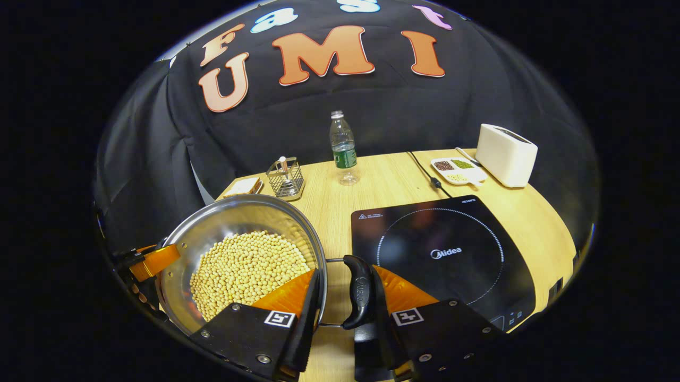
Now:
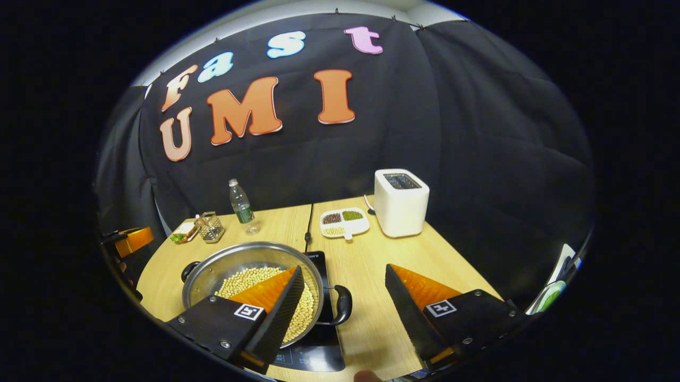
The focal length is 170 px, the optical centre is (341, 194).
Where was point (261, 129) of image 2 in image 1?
[349, 70]
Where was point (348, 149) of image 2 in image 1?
[441, 102]
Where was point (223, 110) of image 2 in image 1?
[297, 51]
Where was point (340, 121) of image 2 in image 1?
[432, 75]
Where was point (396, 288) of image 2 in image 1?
on the gripper
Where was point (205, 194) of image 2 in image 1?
[264, 146]
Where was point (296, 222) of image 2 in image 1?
[402, 169]
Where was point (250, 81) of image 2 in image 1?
[329, 28]
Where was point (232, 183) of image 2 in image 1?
[337, 115]
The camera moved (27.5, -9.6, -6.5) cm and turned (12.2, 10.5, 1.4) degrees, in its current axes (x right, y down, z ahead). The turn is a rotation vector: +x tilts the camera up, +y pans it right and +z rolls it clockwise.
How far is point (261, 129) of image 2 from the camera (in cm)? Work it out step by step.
Match in image 1: (349, 70)
Lens distortion: too large to triangulate
Depth by eye: about 64.5 cm
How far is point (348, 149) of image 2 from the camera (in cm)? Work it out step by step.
Match in image 1: (441, 102)
Lens distortion: too large to triangulate
Depth by eye: about 75.7 cm
